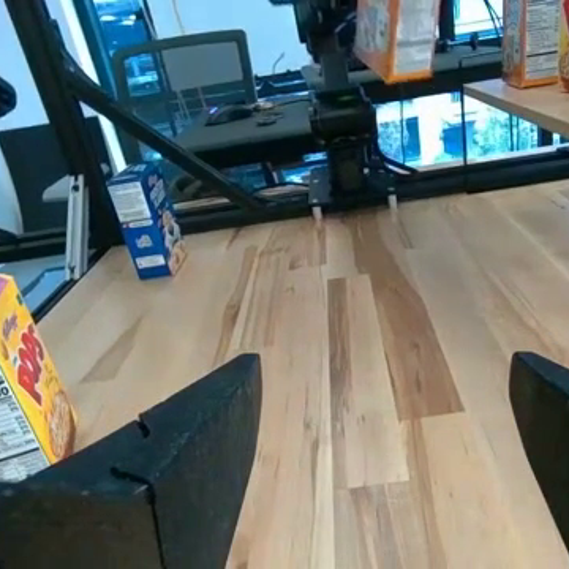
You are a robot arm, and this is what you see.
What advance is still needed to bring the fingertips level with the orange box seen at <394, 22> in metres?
In the gripper's forward direction, the gap from the tips to the orange box seen at <394, 22> measures 0.359m.

